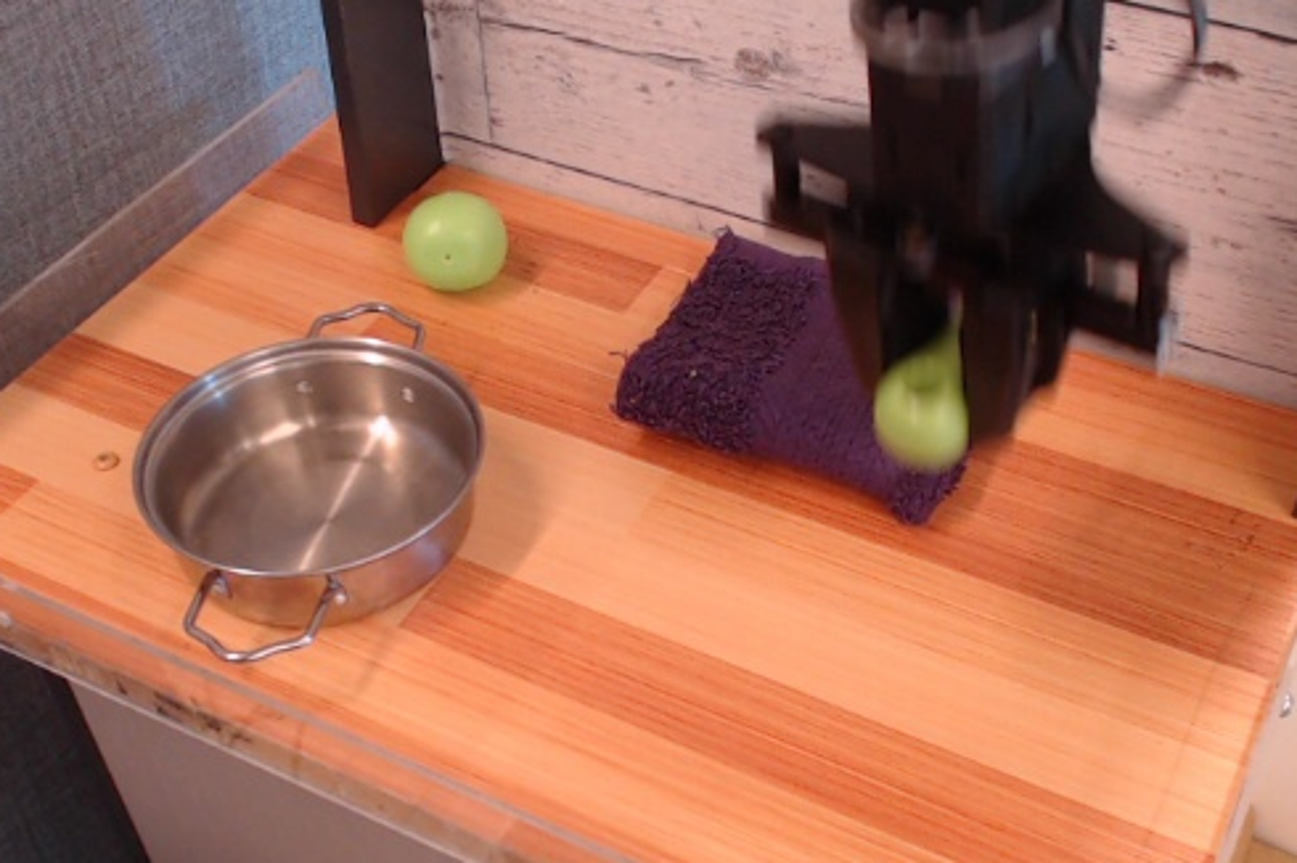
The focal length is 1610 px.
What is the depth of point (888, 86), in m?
0.324
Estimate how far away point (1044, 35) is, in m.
0.305
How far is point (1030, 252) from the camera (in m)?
0.332
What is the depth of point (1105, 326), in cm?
33.9
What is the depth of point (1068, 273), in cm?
34.6
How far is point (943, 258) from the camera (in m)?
0.358
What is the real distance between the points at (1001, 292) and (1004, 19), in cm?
6.2
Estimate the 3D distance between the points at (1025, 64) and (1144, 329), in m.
0.061
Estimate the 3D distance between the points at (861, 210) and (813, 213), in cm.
1.6
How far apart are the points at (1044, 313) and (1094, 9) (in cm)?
6.3
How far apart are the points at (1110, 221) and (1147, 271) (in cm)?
1.7
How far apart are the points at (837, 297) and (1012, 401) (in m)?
0.047
